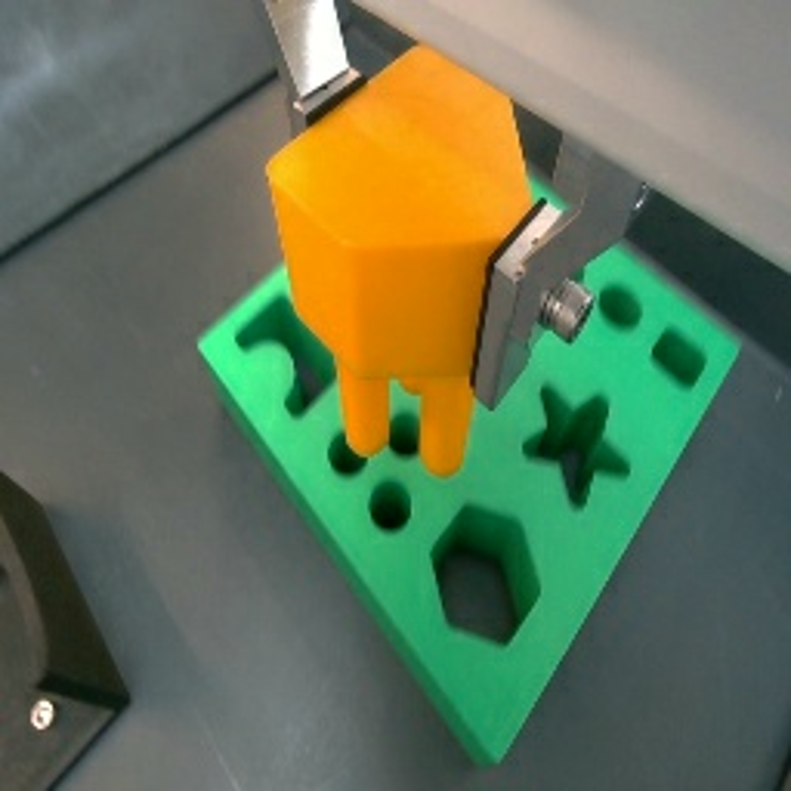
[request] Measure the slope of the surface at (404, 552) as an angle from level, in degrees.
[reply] 0 deg
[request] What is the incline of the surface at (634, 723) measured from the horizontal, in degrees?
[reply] 0 deg
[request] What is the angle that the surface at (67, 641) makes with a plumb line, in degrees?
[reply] 0 deg
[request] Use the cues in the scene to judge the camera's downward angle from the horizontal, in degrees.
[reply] 59 deg
